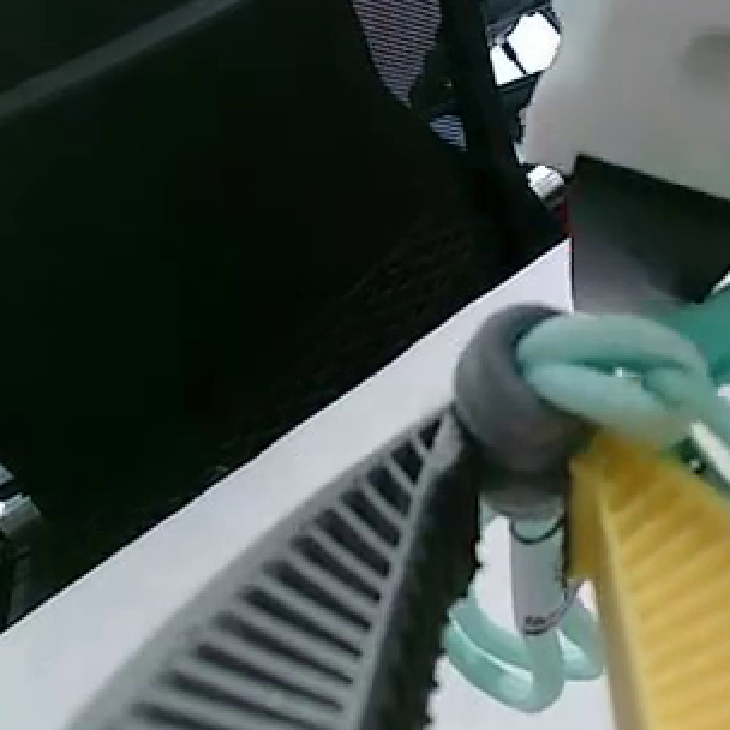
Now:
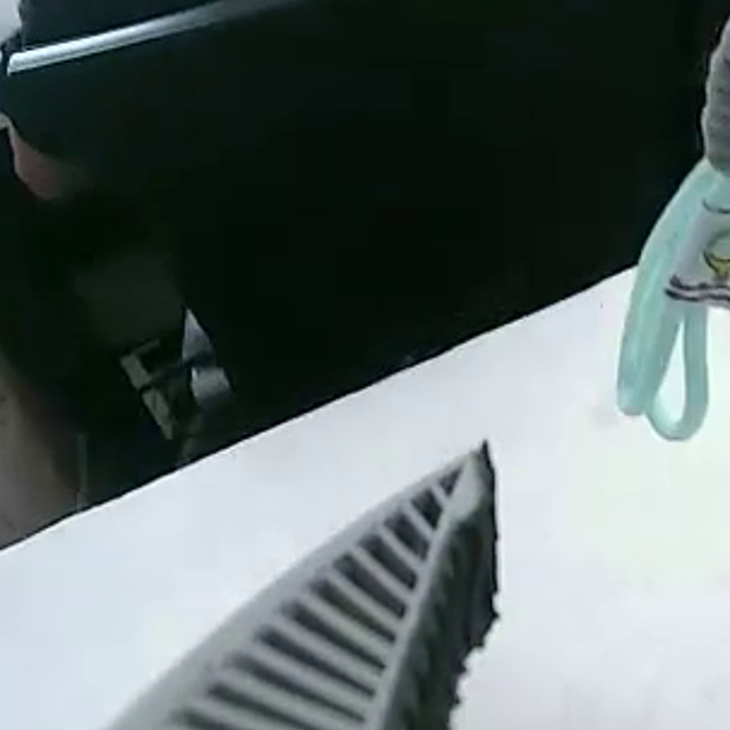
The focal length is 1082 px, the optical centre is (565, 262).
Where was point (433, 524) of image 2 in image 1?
on the gripper
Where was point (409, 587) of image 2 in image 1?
on the gripper
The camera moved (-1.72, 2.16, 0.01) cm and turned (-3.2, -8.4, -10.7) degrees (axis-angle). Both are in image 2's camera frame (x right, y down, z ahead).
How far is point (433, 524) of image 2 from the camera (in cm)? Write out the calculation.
In image 1: it moves with the camera, so can't triangulate
Depth: about 10.9 cm
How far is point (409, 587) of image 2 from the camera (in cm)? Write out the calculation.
In image 1: it moves with the camera, so can't triangulate
Depth: about 9.9 cm
